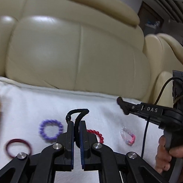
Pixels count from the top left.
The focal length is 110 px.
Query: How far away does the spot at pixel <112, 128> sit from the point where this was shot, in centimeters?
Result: Depth: 31.7cm.
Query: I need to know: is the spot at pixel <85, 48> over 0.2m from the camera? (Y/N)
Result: Y
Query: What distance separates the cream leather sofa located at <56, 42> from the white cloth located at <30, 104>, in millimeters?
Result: Roughly 214mm.
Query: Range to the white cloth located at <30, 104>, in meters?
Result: The white cloth located at <30, 104> sits about 0.265m away.
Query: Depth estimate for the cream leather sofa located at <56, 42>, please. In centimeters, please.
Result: Around 33.0cm.
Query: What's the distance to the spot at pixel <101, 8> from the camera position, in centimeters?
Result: Roughly 46.3cm from the viewpoint.
